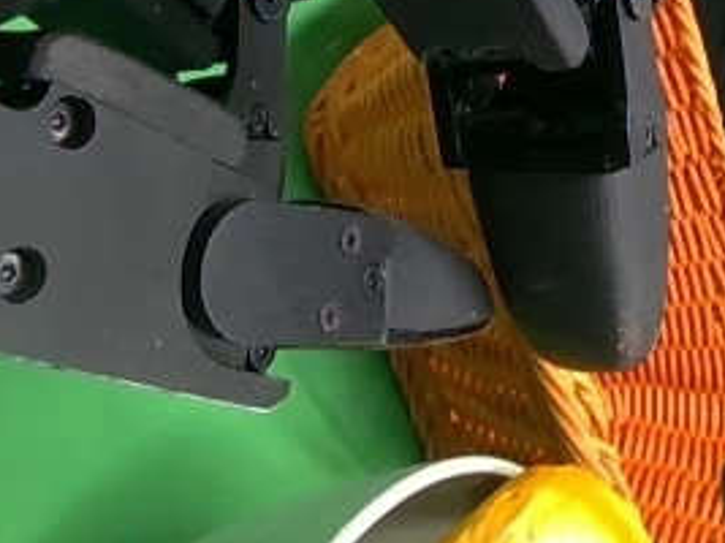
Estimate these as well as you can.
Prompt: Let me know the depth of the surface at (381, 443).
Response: It's about 0.372 m away.

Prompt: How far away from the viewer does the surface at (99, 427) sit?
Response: It's roughly 0.277 m from the lens.

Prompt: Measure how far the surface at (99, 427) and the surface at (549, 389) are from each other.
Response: Just about 0.121 m.

